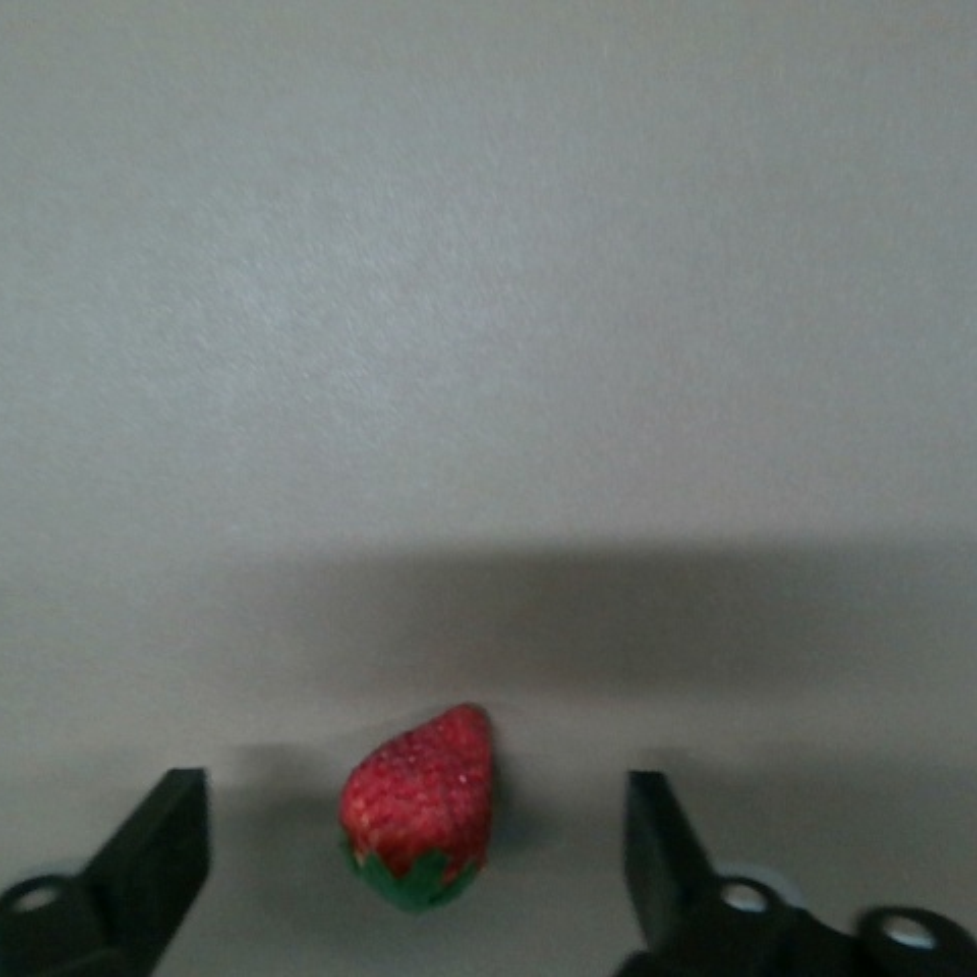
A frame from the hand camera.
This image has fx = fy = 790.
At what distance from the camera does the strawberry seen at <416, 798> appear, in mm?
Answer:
It's about 145 mm away.
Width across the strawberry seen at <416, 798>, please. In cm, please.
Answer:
It's about 2.9 cm across.
